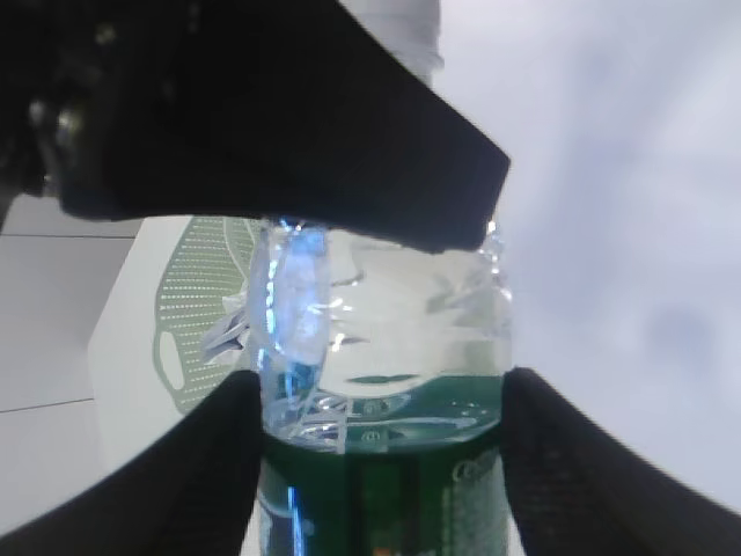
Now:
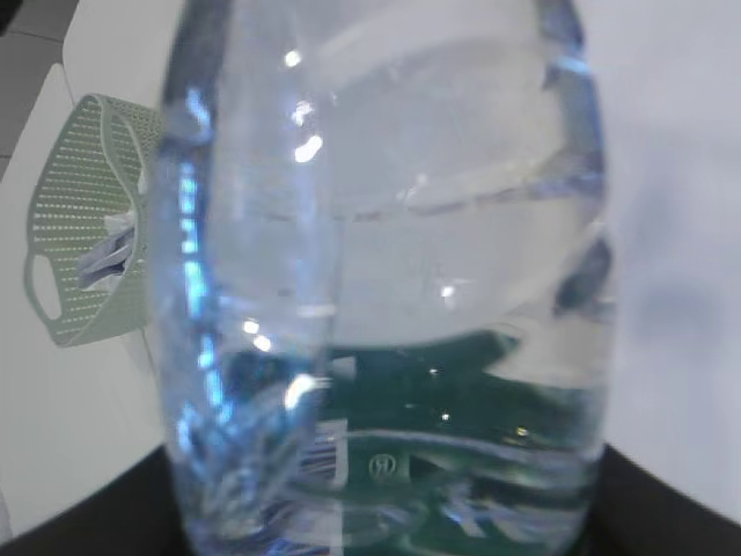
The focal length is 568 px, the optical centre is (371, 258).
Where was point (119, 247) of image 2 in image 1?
[235, 324]
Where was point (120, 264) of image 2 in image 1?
[236, 339]
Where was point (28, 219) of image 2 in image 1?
[156, 301]
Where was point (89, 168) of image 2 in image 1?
[209, 254]
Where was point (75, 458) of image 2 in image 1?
hidden
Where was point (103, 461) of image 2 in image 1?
hidden
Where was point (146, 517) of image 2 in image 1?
on the gripper
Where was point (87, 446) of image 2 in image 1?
hidden
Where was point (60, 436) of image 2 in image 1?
hidden
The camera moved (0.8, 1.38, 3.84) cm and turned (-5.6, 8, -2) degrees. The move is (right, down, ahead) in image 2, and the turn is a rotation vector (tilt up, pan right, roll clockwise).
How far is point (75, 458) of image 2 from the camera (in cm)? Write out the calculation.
In image 1: hidden, so can't triangulate
Depth by eye ≈ 71.7 cm
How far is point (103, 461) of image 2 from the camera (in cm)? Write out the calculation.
In image 1: hidden, so can't triangulate
Depth by eye ≈ 66.4 cm
